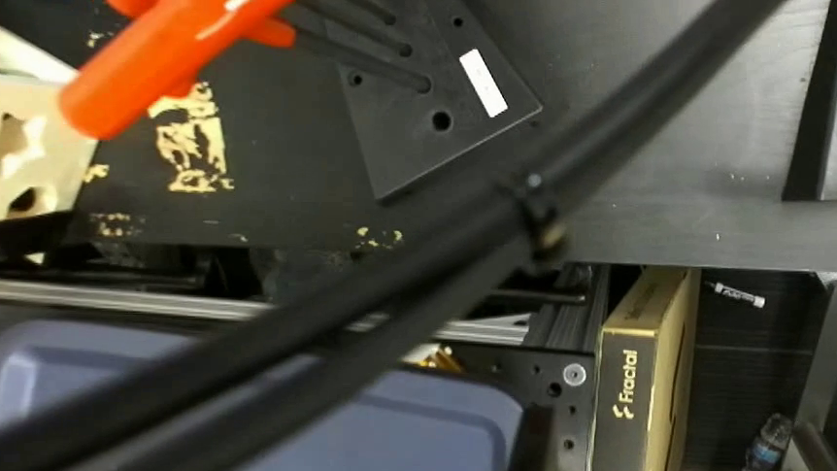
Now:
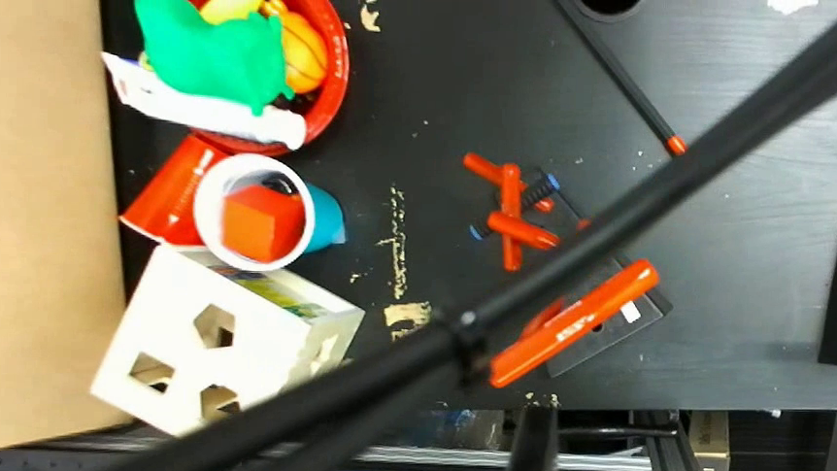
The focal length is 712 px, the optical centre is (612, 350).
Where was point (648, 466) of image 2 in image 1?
[520, 337]
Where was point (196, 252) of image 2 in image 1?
out of view
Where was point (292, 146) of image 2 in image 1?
out of view
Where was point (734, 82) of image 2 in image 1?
out of view
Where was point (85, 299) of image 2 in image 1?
out of view
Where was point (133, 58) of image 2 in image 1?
out of view
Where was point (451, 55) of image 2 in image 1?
out of view
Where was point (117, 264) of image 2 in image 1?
out of view
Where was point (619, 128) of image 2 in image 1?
out of view
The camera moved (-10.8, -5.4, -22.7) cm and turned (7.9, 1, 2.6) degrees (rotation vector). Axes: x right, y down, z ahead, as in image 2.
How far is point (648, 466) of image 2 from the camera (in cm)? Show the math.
In image 1: (520, 337)
Lens distortion: small
Corrected for the turn = (520, 337) rotated by (-7.9, -1, -2.6) degrees = (508, 440)
Disparity in x = 508 - 648 = -140 px
Pixels from centre = 508 - 612 = -104 px
Depth = (focal length × move right - pixels from centre × move ahead) / disparity = (712 × (-10.8) - (-104) × (-22.7)) / (-140) = (-7689.6 - 2360.8) / (-140) = -10050.4 / (-140) = 71.8 cm
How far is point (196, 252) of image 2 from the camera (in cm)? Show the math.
In image 1: out of view, so can't triangulate
Estimated depth ≈ 62.4 cm
